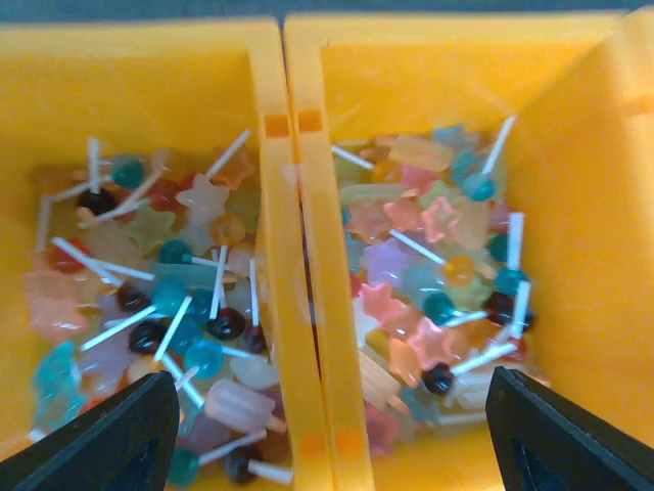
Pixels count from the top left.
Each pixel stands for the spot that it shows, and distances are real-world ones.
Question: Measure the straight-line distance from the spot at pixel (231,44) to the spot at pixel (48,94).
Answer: 6.5 cm

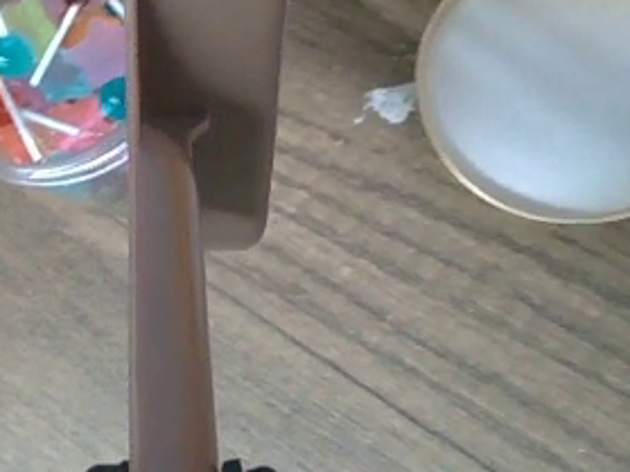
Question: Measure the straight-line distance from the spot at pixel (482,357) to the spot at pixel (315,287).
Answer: 5.2 cm

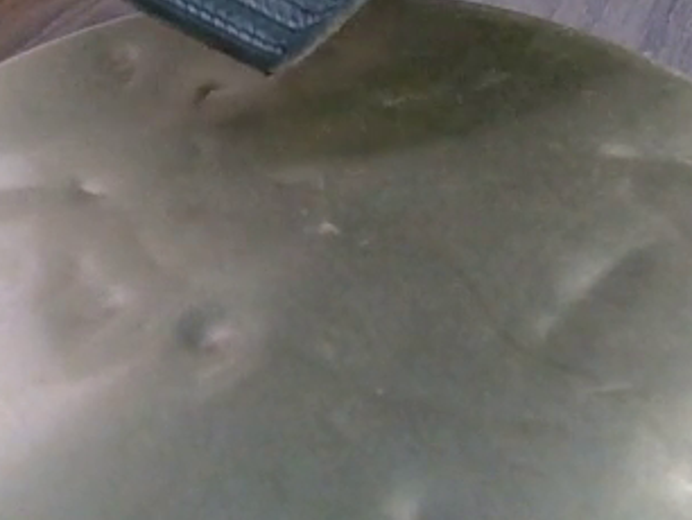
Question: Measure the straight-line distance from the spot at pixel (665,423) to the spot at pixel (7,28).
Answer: 19.8 cm

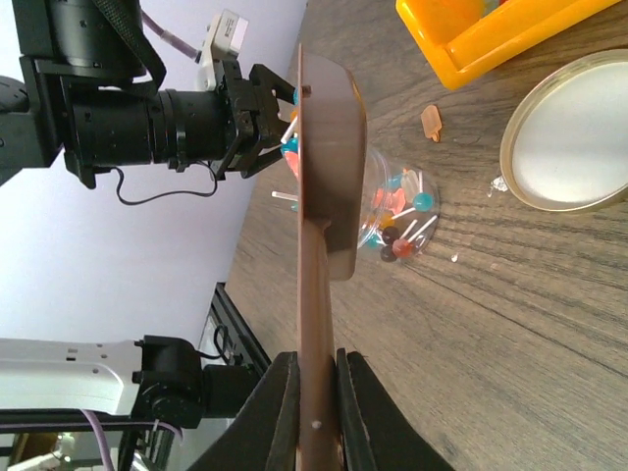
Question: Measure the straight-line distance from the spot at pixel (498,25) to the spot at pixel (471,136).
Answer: 7.4 cm

